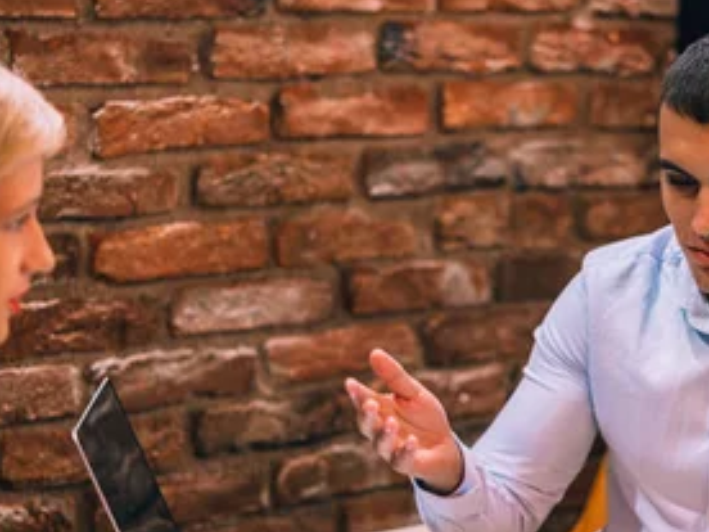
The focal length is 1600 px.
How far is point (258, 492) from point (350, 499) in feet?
0.62

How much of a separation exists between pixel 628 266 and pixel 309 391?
0.72 meters

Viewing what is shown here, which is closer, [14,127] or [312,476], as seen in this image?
[14,127]

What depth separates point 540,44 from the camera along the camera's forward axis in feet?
9.65

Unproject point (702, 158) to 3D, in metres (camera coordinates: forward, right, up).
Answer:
(1.98, 0.44, 0.14)

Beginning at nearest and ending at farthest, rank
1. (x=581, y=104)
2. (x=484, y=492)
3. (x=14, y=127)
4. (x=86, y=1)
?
(x=14, y=127) → (x=484, y=492) → (x=86, y=1) → (x=581, y=104)

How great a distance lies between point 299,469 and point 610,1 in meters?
1.05

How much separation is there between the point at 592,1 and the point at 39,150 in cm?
167

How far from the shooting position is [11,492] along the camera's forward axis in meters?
2.49

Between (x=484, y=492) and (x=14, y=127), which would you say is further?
(x=484, y=492)

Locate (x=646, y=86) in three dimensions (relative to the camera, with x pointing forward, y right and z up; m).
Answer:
(3.06, 0.56, 0.35)

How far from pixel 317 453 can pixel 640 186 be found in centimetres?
84

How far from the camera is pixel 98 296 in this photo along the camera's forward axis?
2.55 metres

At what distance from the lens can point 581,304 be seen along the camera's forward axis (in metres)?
2.26

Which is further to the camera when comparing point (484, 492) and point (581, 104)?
point (581, 104)

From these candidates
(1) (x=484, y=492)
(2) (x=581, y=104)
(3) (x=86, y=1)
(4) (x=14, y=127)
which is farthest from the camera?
(2) (x=581, y=104)

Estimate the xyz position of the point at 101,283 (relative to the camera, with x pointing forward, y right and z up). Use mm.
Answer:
(2547, -397, -29)

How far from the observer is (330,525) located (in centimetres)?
281

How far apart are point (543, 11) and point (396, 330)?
0.65 meters

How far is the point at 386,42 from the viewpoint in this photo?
2.78 metres

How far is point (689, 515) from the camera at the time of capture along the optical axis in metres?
2.12

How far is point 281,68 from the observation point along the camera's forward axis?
2672mm

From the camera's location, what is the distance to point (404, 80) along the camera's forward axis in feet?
9.21
